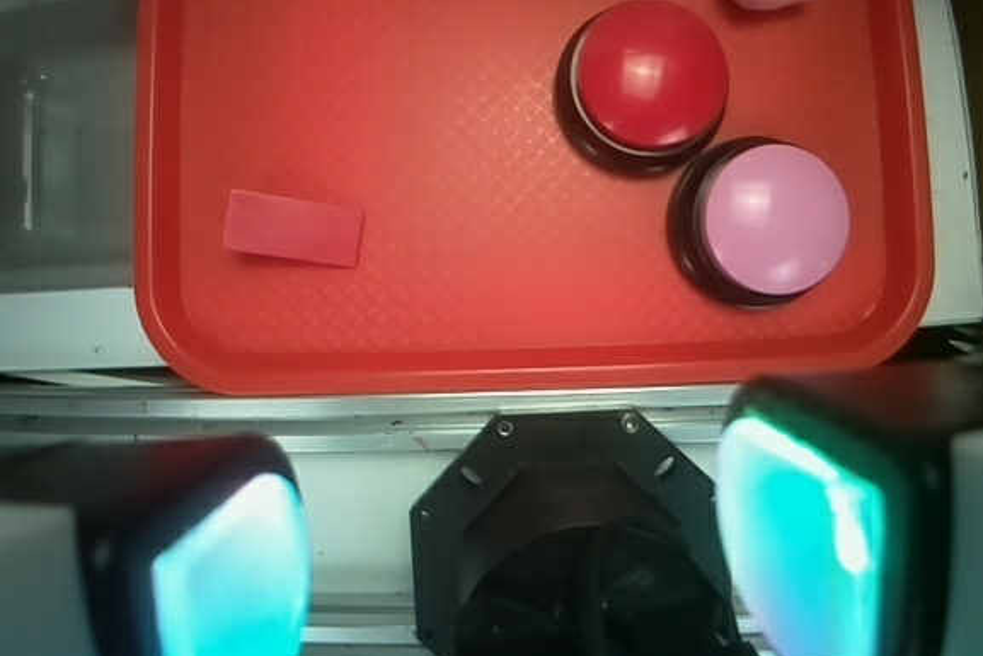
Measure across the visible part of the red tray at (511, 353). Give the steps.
Real size ≈ 41.1 cm
Edges: (137, 121), (924, 121)
Size in pixels = 924 - 137 = 787 px
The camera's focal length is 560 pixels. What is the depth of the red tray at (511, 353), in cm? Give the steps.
Depth = focal length · real size / size in pixels = 560 · 41.1 / 787 = 29.2 cm
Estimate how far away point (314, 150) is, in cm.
29.2
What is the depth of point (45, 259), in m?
0.29
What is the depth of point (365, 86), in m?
0.29
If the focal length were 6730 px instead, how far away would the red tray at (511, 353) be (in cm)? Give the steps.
Depth = focal length · real size / size in pixels = 6730 · 41.1 / 787 = 351.5 cm
